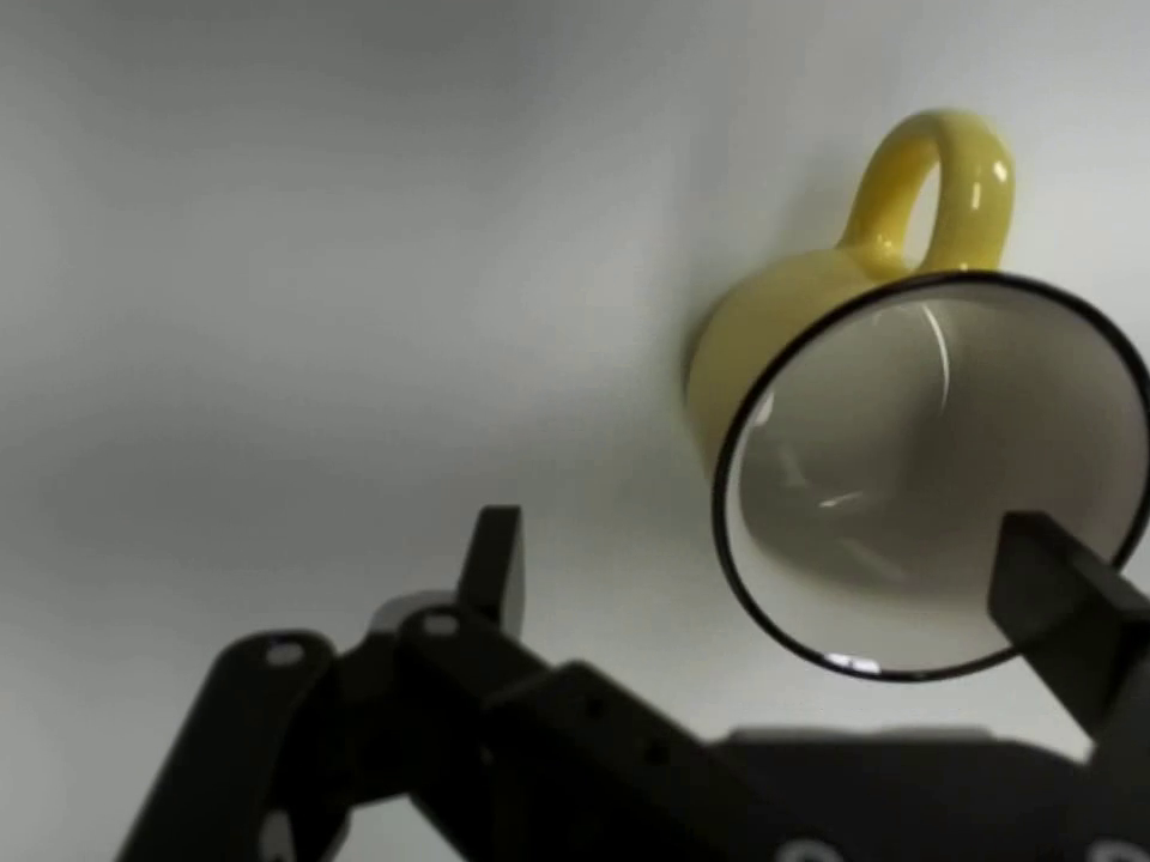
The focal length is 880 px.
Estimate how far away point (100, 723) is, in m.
0.297
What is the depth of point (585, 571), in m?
0.288
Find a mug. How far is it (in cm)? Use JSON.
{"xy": [921, 396], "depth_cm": 26.7}
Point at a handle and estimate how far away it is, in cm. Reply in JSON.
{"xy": [943, 135], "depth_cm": 19.2}
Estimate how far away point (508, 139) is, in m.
0.242
